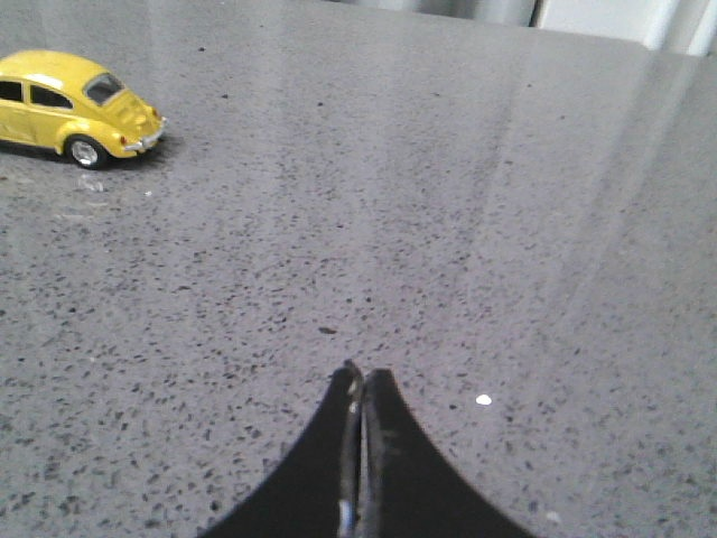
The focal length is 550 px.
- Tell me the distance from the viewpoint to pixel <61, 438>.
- 14.6 centimeters
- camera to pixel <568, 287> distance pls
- 22.9 centimeters
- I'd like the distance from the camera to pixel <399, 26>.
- 53.9 centimeters
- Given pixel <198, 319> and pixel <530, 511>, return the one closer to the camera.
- pixel <530, 511>
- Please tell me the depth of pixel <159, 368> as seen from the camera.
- 16.9 centimeters
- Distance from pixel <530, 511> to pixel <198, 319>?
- 11.8 centimeters
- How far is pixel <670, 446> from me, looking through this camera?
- 17.0 centimeters
